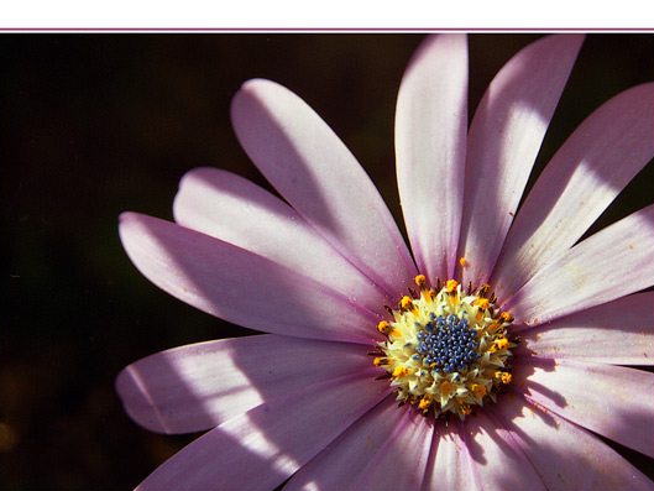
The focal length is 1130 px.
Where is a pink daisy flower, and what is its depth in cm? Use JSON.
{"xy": [418, 319], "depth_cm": 14.0}
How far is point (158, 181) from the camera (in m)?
0.149
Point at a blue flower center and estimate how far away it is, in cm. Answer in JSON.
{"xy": [446, 344], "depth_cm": 13.6}
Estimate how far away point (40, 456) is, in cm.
14.9
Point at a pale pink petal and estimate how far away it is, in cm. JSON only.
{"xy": [241, 285], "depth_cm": 13.6}
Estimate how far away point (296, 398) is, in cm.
13.6
